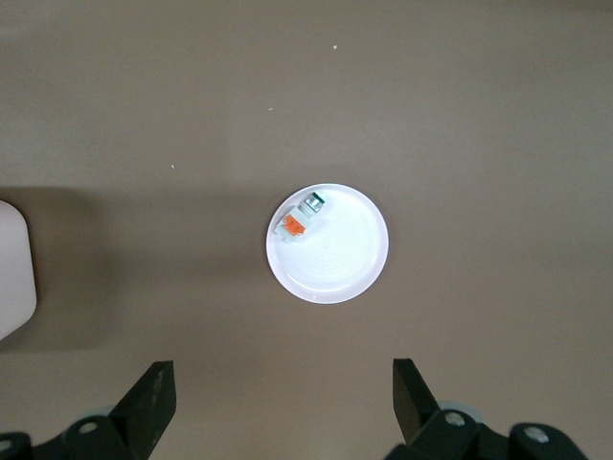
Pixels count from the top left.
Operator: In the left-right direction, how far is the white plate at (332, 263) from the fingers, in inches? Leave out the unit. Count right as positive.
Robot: 2.1
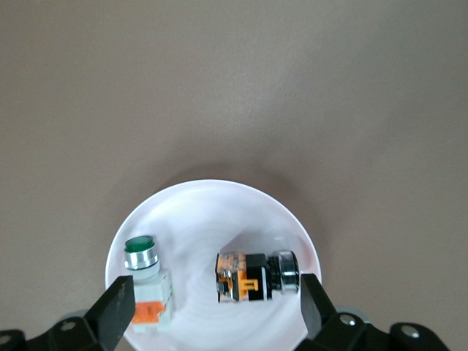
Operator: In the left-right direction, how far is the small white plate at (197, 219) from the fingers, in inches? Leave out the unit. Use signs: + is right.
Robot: -0.9
